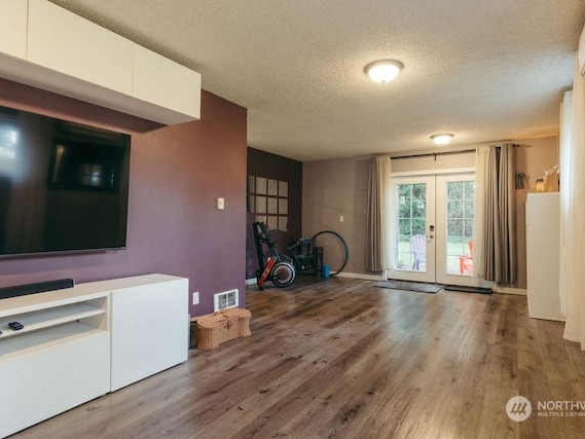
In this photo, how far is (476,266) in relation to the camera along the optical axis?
17.4 feet

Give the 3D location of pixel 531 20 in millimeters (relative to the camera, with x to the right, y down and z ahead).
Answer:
(1559, -1303, 2151)

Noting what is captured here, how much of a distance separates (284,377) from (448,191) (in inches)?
186

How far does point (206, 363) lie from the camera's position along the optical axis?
8.55 ft

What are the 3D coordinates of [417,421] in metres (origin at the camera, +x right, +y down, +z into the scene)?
(0.70, 1.12, 1.84)

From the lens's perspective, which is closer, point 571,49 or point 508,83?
point 571,49

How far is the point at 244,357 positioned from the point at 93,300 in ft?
3.84

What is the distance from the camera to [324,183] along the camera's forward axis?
7064 mm

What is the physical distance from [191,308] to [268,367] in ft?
3.61

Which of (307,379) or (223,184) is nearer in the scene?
(307,379)

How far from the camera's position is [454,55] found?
2608 millimetres

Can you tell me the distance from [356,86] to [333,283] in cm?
370

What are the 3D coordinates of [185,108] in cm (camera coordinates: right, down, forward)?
(-85, -89, 272)

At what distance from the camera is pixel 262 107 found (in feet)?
12.7

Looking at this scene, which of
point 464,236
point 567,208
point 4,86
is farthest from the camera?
point 464,236

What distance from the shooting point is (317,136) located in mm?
5158

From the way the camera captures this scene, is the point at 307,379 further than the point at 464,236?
No

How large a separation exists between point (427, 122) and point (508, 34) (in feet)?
6.70

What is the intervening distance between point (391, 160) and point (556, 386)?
4.65m

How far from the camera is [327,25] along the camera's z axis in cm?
226

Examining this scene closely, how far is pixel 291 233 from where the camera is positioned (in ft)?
22.9

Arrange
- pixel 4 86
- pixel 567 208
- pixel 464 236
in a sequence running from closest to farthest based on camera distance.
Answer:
pixel 4 86, pixel 567 208, pixel 464 236

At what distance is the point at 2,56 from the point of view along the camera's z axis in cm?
183
